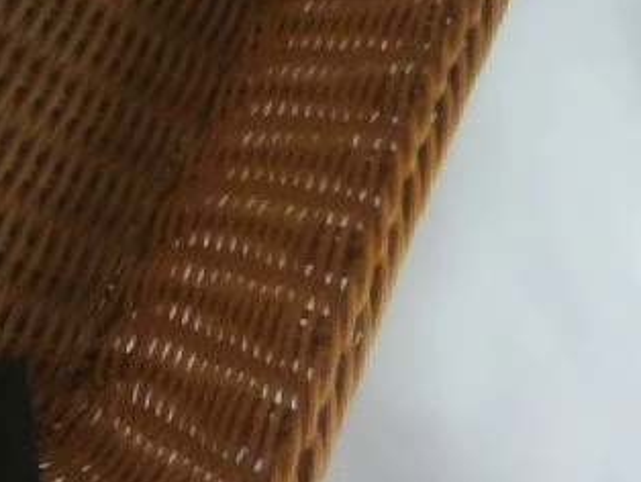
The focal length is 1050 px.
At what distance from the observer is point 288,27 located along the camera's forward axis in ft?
1.042

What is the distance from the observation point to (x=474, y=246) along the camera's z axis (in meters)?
0.405

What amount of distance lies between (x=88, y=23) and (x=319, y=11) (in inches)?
2.60

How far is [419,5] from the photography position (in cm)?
28.3

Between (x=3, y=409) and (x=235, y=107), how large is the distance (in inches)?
8.52

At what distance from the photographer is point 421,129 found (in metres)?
0.261

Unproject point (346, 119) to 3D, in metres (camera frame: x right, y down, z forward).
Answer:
(0.007, -0.033, 0.284)

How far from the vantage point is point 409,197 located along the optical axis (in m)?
0.262

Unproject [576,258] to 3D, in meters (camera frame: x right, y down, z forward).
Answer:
(0.107, 0.007, 0.435)

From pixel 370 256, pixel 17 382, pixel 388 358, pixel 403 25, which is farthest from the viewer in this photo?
pixel 388 358

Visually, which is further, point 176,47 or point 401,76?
point 176,47

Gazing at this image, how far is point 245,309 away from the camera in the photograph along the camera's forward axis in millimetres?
279

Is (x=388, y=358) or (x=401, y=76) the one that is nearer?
(x=401, y=76)

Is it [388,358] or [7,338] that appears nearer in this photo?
[7,338]

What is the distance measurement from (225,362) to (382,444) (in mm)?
127

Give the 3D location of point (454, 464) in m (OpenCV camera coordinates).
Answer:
(0.051, 0.086, 0.405)

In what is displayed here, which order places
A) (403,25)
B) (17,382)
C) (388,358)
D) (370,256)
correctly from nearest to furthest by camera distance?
1. (17,382)
2. (370,256)
3. (403,25)
4. (388,358)

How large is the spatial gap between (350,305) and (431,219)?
0.475 feet

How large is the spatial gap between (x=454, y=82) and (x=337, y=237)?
0.162 feet

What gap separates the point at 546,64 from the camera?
419 mm

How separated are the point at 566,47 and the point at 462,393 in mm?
146

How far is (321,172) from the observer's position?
0.281m

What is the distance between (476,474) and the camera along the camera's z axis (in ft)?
1.349
